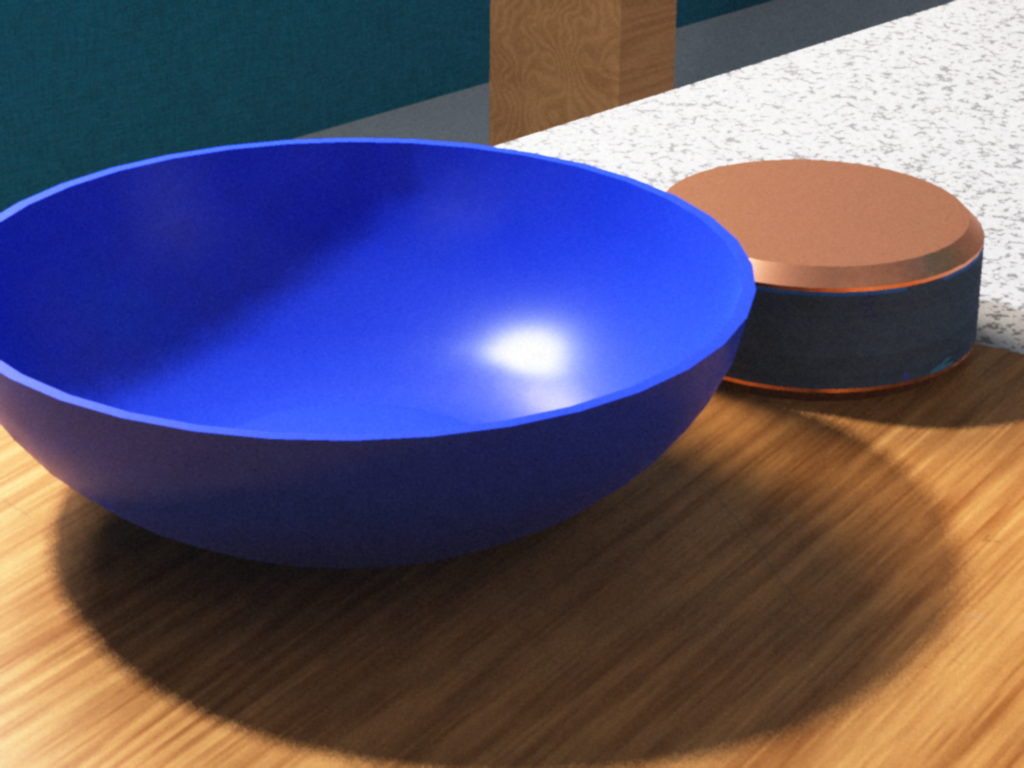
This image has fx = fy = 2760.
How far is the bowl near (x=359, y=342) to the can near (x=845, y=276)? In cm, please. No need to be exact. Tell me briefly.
It comes to 12 cm.

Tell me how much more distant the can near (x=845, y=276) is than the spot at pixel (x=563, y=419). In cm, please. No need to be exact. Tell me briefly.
Something like 12 cm.

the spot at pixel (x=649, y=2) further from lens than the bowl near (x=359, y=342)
Yes.

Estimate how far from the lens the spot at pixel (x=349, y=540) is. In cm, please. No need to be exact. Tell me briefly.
Its depth is about 54 cm.

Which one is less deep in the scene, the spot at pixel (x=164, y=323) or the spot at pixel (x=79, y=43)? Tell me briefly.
The closer one is the spot at pixel (x=164, y=323).

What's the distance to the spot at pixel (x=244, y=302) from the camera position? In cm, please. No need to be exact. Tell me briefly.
I'd estimate 67 cm.

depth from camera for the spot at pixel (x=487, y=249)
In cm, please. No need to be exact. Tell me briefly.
68 cm from the camera.

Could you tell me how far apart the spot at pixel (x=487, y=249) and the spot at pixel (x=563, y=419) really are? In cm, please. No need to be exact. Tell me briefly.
Around 15 cm, point to point.

